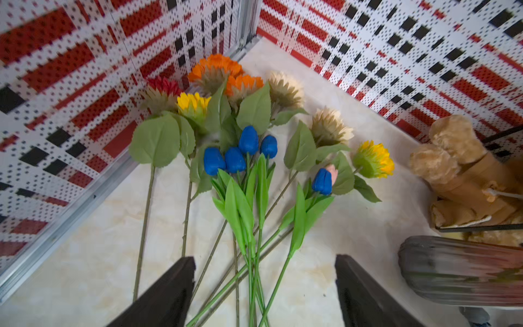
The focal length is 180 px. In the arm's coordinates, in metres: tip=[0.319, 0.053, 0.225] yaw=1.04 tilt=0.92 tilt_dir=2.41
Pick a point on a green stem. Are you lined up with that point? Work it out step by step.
Green stem: pixel (153, 168)
Going straight down, the gripper lands at: (228, 254)
Error right in the image ≈ -0.130 m
Error up in the image ≈ 0.119 m
Image right, in the arm's axes = (cos(yaw), sin(yaw)) = (cos(1.04), sin(1.04)) = (0.506, 0.862)
Image up, in the arm's axes = (-sin(yaw), cos(yaw)) = (-0.862, 0.506)
Move = error right × image right + error up × image up = -0.130 × (0.506, 0.862) + 0.119 × (-0.862, 0.506) = (-0.168, -0.052) m
Target = tip + move = (0.319, 0.053) + (-0.168, -0.052) = (0.151, 0.001) m
Length of the move = √((-0.168)² + (-0.052)²) = 0.176 m
Lined up (within 0.02 m)? 0.176 ≥ 0.02, so no
